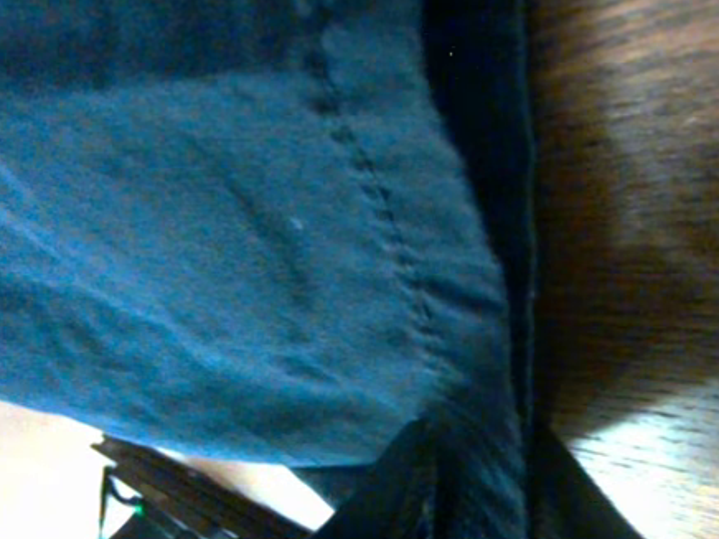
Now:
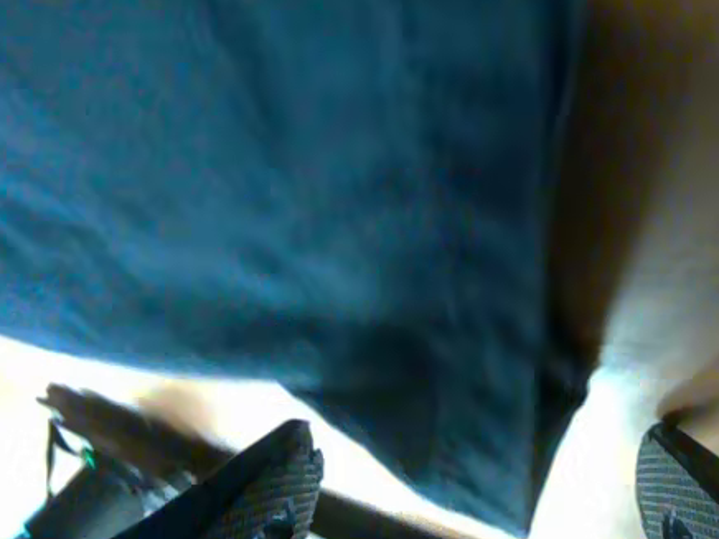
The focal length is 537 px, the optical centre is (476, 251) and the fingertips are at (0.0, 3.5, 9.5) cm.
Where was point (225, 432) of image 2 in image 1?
[263, 496]
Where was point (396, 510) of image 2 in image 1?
out of view
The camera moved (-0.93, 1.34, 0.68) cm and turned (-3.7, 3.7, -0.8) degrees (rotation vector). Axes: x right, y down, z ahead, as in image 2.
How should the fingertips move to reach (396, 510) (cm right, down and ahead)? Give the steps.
In image 1: out of view, so can't triangulate
Estimated depth ≈ 21.9 cm
Right of the camera = (x - centre x) * depth / focal length = (396 - 476) * 21.9 / 537 = -3.3 cm
Down from the camera = (y - centre y) * depth / focal length = (510 - 251) * 21.9 / 537 = 10.6 cm
Offset = (right, down, depth) - fingertips = (-3.3, 10.6, 21.9) - (0.0, 3.5, 9.5) = (-3.3, 7.1, 12.4) cm
Would closing now pinch that exact spot? no
